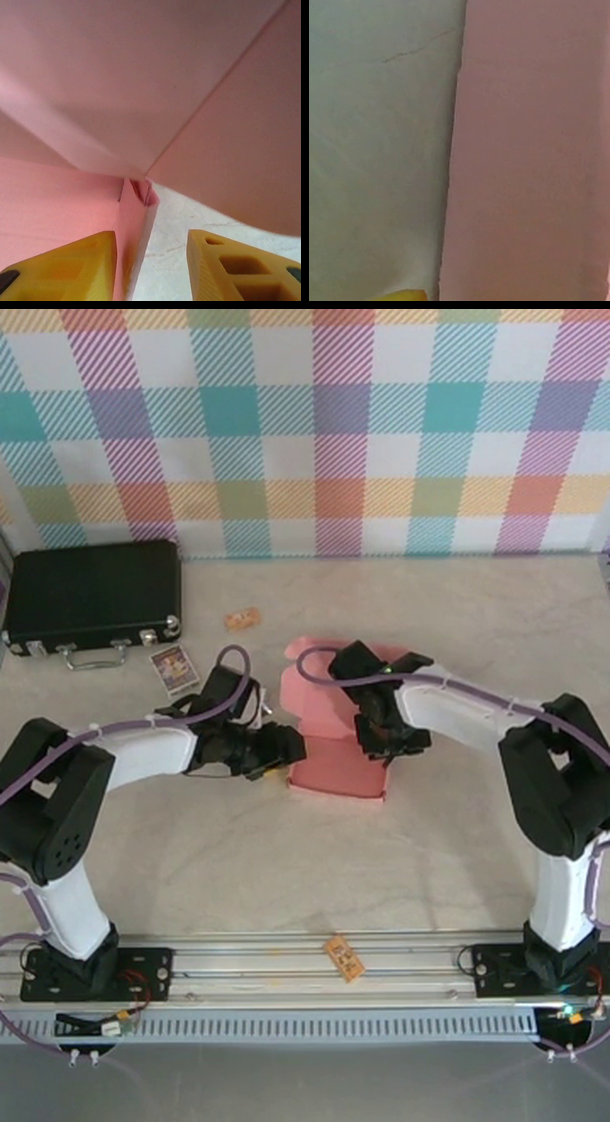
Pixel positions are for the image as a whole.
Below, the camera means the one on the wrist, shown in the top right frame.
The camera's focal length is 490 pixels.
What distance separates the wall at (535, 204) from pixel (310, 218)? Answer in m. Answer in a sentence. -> The distance from the wall at (535, 204) to pixel (310, 218) is 0.041 m.
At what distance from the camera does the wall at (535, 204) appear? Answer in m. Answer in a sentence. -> The wall at (535, 204) lies at roughly 0.082 m from the camera.
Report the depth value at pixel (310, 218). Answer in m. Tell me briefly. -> Pixel (310, 218) sits 0.093 m from the camera.
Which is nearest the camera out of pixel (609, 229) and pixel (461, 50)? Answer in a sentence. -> Of pixel (609, 229) and pixel (461, 50), nearest the camera position is pixel (609, 229).
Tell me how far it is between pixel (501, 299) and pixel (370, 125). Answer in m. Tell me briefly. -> distance from pixel (501, 299) to pixel (370, 125) is roughly 0.040 m
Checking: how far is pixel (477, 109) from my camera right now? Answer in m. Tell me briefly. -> The picture puts pixel (477, 109) at a depth of 0.093 m.
